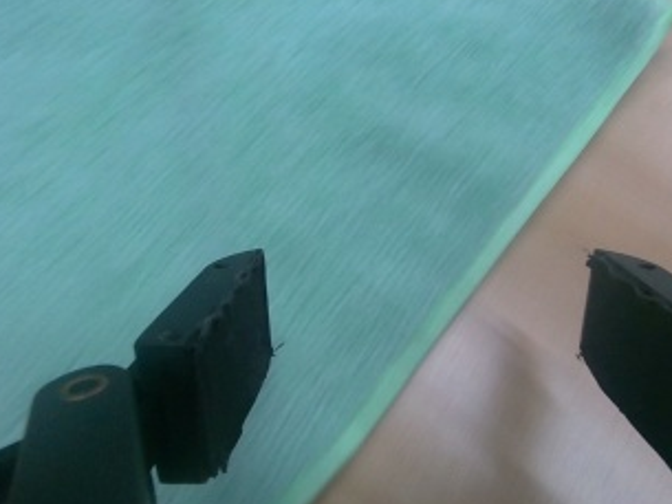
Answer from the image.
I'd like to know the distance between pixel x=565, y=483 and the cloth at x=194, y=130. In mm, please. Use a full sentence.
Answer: Measured in 3D, the distance from pixel x=565, y=483 to the cloth at x=194, y=130 is 145 millimetres.
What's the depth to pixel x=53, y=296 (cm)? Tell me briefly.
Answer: In camera coordinates, pixel x=53, y=296 has a depth of 13.7 centimetres.
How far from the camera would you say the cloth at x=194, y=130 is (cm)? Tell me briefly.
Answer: The cloth at x=194, y=130 is at a depth of 15.8 centimetres.
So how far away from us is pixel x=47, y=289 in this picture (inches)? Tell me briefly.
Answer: Pixel x=47, y=289 sits 5.4 inches from the camera.
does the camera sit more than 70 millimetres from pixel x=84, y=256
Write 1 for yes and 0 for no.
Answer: 1
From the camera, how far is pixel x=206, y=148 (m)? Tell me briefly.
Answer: Pixel x=206, y=148 appears at a camera distance of 0.155 metres.
